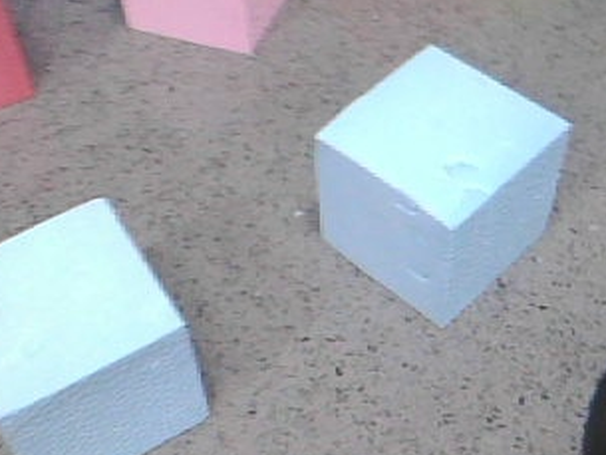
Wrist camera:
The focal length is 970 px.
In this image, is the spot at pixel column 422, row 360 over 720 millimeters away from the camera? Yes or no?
No.
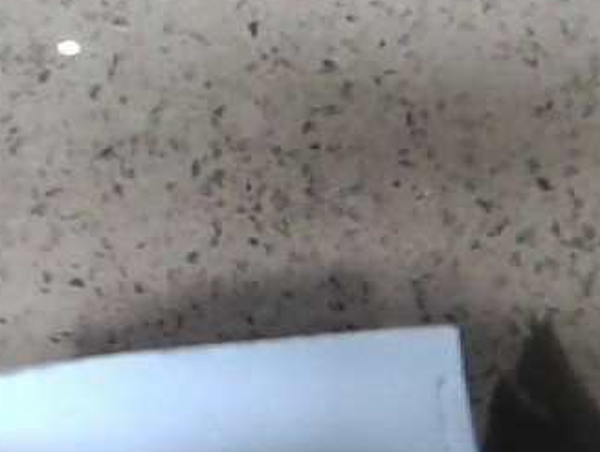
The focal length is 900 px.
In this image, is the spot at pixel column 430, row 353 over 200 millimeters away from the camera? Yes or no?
No.
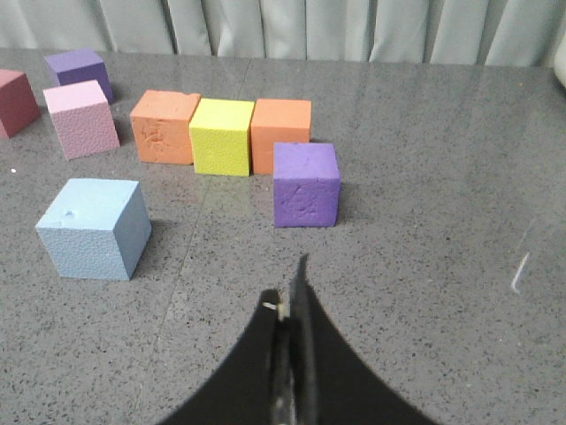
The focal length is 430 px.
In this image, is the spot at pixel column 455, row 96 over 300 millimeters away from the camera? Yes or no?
Yes.
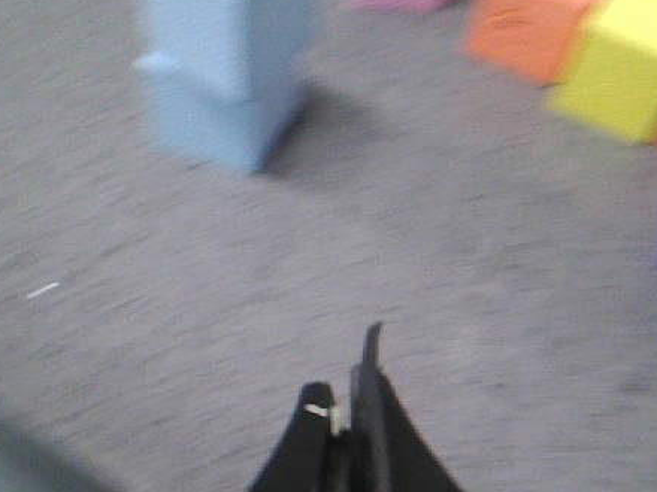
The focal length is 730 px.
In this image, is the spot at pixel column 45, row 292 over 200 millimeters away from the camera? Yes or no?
Yes.
